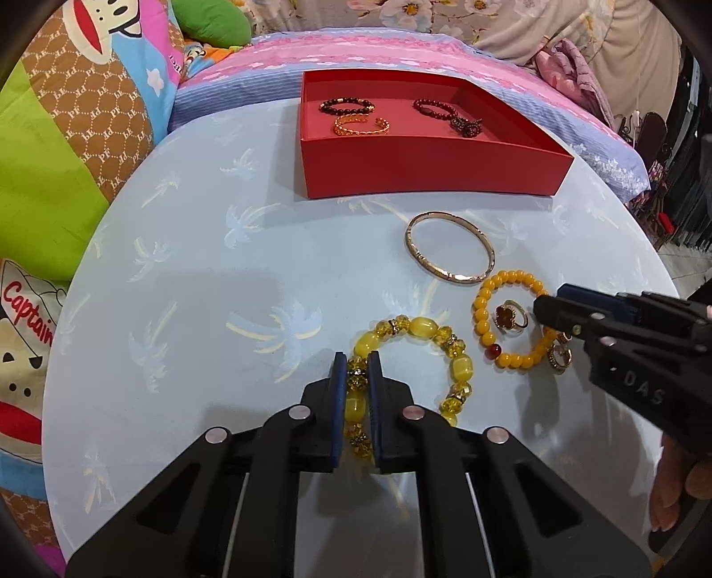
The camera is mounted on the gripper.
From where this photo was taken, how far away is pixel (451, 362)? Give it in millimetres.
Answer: 131
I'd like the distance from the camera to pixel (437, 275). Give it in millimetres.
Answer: 159
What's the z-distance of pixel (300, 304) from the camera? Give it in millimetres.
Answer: 146
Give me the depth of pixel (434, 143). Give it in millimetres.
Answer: 161
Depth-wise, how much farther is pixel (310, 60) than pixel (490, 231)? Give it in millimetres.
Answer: 193
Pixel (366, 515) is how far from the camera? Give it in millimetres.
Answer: 90
